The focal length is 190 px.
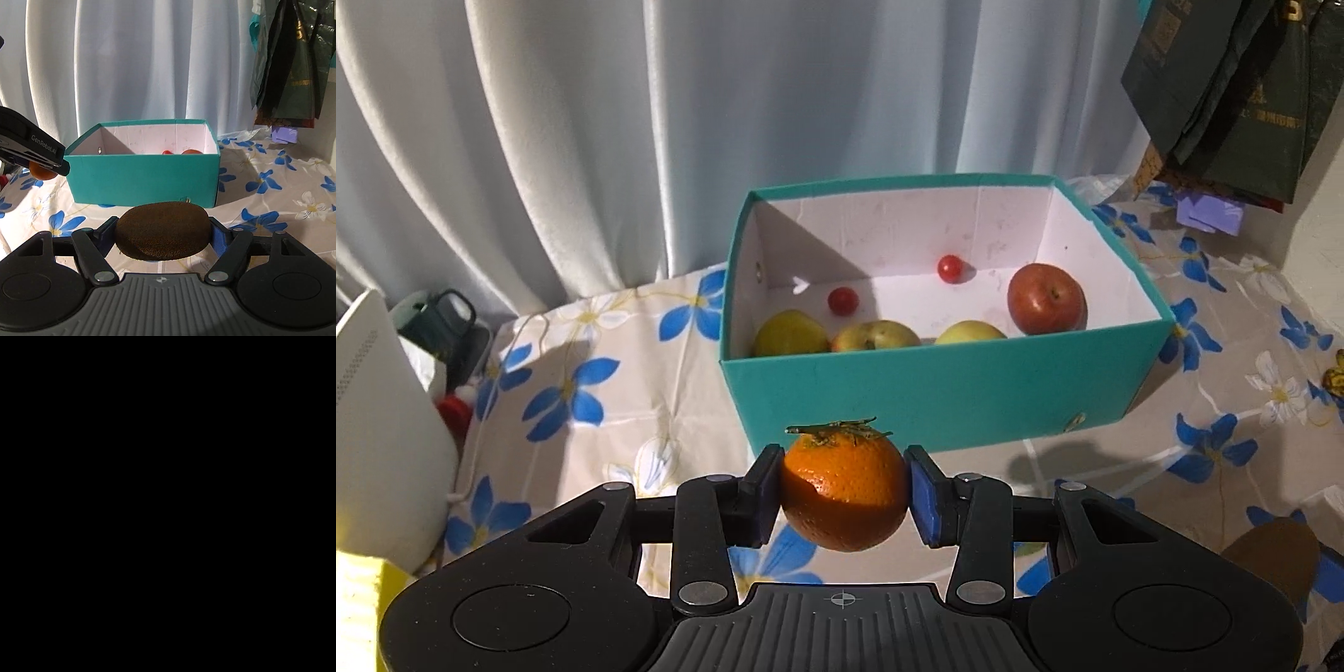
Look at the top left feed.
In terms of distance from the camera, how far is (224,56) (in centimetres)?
49.8

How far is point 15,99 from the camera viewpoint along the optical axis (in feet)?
1.461

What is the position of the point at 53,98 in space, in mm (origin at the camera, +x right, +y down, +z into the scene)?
(-335, -208, 468)

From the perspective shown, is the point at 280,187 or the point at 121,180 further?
the point at 280,187

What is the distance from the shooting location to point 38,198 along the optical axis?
1.235ft

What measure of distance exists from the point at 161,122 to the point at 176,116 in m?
0.140

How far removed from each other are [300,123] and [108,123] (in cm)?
48.9

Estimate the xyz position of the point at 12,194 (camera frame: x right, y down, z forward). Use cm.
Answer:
(-42.0, 6.7, 39.3)

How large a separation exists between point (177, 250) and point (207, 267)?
0.539ft

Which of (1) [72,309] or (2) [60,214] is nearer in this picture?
(1) [72,309]

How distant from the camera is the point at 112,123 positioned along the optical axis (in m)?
0.487

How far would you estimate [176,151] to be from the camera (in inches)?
20.34

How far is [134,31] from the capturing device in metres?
0.442

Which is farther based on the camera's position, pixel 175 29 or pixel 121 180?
pixel 175 29

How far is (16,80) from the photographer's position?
16.72 inches

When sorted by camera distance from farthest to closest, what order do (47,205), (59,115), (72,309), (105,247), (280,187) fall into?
(59,115) > (280,187) > (47,205) > (105,247) > (72,309)

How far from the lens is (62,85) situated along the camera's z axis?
463 mm

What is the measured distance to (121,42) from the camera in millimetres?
448

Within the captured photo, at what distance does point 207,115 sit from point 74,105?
420 millimetres

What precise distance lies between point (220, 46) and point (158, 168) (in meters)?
0.444

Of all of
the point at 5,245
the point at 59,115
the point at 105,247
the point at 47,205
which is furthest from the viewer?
the point at 59,115

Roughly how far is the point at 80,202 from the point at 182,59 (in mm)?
478

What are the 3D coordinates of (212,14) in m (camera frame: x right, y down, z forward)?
(0.135, -0.457, 0.426)
